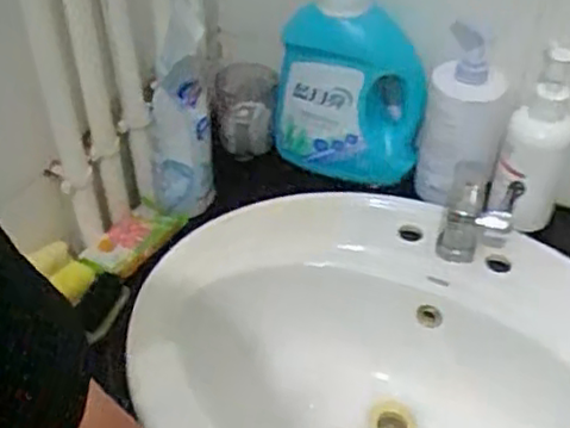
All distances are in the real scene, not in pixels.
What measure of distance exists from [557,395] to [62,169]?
55.8cm

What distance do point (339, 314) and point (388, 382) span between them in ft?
0.312

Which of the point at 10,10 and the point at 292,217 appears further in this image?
the point at 292,217

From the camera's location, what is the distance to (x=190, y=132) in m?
0.881

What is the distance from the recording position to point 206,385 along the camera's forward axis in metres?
0.869

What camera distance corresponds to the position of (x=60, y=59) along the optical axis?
0.771m

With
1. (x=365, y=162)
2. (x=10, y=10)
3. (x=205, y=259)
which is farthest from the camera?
(x=365, y=162)

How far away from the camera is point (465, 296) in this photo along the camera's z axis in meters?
0.847

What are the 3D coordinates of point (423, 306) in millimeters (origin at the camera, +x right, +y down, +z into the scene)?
(150, 101, 859)

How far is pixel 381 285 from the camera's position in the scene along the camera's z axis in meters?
0.866

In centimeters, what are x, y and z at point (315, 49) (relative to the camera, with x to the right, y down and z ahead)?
(3.6, -18.9, 90.5)

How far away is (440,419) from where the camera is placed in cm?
86.4

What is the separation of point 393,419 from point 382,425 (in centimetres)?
1.7

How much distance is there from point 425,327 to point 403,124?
0.236 metres

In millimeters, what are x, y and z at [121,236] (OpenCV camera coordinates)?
(-183, 25, 880)

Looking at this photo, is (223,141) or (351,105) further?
(223,141)

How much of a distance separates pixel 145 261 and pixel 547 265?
440 millimetres

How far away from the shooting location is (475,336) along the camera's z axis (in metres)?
0.839

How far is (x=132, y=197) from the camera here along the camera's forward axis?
0.917 metres

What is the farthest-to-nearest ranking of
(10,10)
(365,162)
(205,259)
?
(365,162) → (205,259) → (10,10)

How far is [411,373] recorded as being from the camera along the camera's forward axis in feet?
2.883

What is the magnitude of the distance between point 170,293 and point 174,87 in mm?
224
